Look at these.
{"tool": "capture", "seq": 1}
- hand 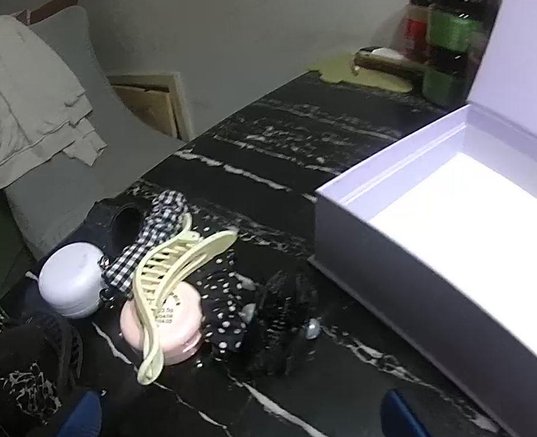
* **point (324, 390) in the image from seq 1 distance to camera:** 16.8 centimetres
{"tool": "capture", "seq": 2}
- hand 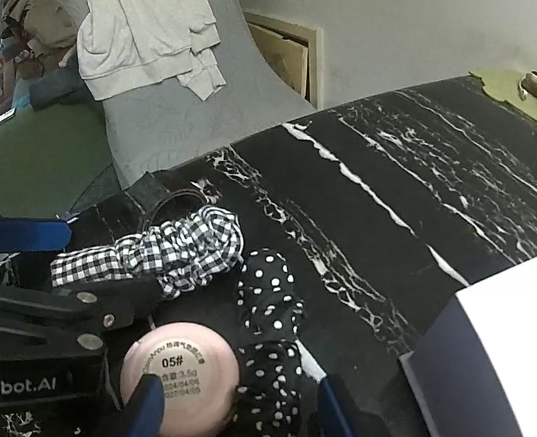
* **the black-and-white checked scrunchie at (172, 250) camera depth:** 15.2 centimetres
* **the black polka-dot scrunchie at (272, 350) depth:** 13.0 centimetres
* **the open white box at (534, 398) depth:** 7.5 centimetres
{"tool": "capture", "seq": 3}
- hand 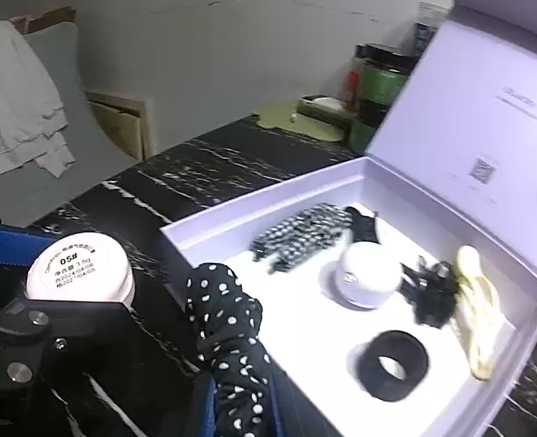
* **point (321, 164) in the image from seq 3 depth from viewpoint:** 46.0 centimetres
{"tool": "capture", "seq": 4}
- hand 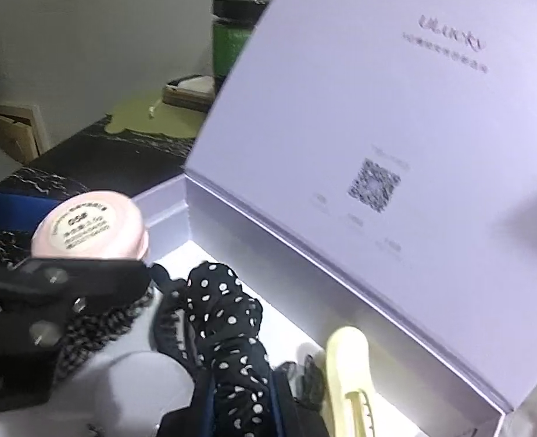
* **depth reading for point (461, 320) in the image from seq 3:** 25.1 centimetres
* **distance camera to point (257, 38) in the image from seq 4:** 20.0 centimetres
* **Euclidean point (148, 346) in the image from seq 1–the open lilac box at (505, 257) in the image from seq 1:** 24.7 centimetres
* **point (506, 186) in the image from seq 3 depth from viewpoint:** 26.1 centimetres
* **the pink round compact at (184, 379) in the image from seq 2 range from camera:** 12.1 centimetres
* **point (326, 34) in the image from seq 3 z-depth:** 56.7 centimetres
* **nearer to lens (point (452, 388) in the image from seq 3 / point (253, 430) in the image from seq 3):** Point (253, 430) in the image from seq 3
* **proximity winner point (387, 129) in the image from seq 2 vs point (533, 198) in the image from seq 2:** Point (533, 198) in the image from seq 2
